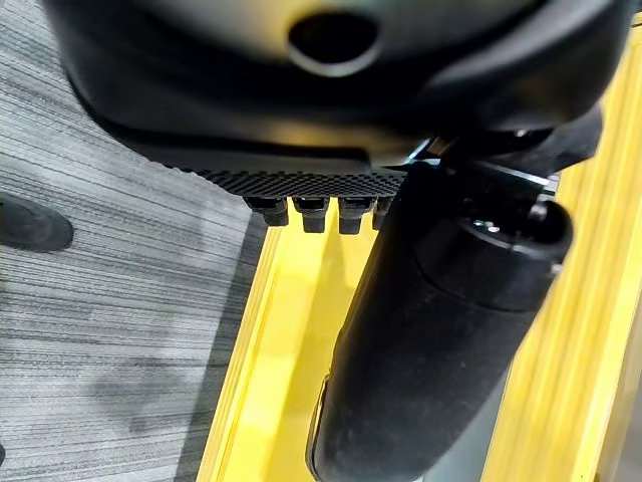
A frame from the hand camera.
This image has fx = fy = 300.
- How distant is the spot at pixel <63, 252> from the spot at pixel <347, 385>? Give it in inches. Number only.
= 22.2
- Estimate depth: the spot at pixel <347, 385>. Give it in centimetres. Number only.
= 8.3
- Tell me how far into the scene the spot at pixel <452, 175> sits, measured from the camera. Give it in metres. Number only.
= 0.061
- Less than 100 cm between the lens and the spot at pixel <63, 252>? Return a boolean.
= true
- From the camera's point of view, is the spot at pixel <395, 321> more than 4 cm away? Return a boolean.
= true
